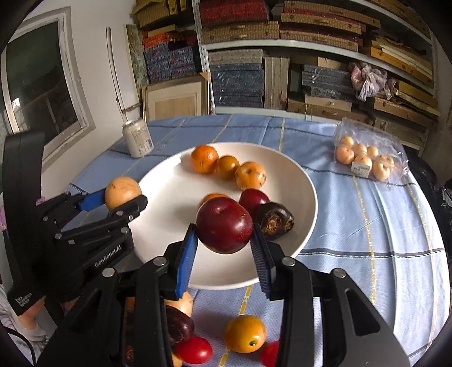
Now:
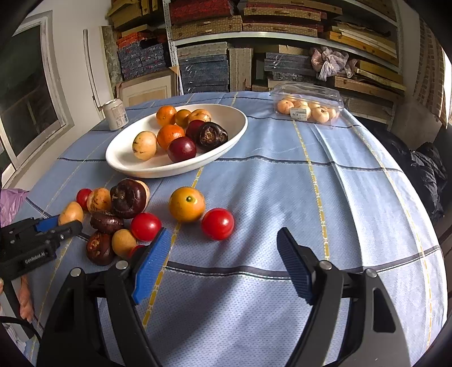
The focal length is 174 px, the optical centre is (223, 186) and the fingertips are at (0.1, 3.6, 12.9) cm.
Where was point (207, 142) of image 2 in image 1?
[268, 233]
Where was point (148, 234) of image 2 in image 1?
[199, 361]
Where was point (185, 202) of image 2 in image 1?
[248, 346]
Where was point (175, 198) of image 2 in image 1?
[234, 338]
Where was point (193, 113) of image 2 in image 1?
[243, 168]
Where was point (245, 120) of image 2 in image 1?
[313, 195]
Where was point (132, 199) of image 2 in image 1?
[178, 337]
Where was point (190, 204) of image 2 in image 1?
[253, 347]
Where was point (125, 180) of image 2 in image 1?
[168, 315]
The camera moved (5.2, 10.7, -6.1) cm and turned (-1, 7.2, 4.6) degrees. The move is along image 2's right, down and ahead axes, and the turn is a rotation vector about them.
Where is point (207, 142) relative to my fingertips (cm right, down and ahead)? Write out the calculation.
Same point in image 1: (268, 233)
Lens distortion: small
With the camera's turn undone = (268, 233) rotated by (1, -7.2, -4.6) degrees = (249, 226)
Shift in y = 226 - 142 = 84 px
Pixels from centre = 226 - 186 = 40 px
Depth = (focal length * move down - pixels from centre * move ahead) / shift = (174 * 10.7 - 40 * (-6.1)) / 84 = (1861.8 - (-244)) / 84 = 2105.8 / 84 = 25.1 cm
Right of the camera: about -2.4 cm
Down from the camera: about -6.5 cm
Offset = (right, down, depth) - fingertips = (-2.4, -6.5, 25.1) - (0.1, 3.6, 12.9) = (-2.5, -10.1, 12.2) cm
Would closing now pinch that exact spot? no
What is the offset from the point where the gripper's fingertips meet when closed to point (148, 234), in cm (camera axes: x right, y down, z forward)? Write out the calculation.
Same point in image 1: (199, 361)
Lens distortion: too large to triangulate
Depth by eye: about 15.1 cm
Right of the camera: about -7.1 cm
Down from the camera: about 4.6 cm
Offset = (right, down, depth) - fingertips = (-7.1, 4.6, 15.1) - (0.1, 3.6, 12.9) = (-7.2, 1.0, 2.2) cm
Would closing now pinch that exact spot? no
